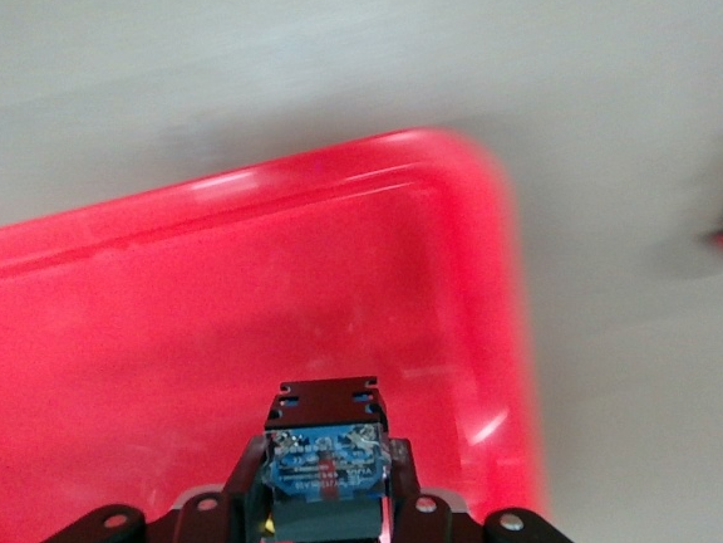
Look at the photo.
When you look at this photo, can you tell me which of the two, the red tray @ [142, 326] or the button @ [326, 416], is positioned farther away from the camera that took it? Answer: The more distant is the red tray.
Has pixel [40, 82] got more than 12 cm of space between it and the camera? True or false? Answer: True
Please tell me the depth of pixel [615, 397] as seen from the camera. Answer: Close to 25.9 cm.
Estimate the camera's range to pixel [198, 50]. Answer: Close to 18.7 cm.
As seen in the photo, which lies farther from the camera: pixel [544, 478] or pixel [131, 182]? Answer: Pixel [544, 478], by depth.
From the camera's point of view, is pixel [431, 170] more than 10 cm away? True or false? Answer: True
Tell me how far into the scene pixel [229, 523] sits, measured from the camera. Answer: Roughly 10.8 cm.
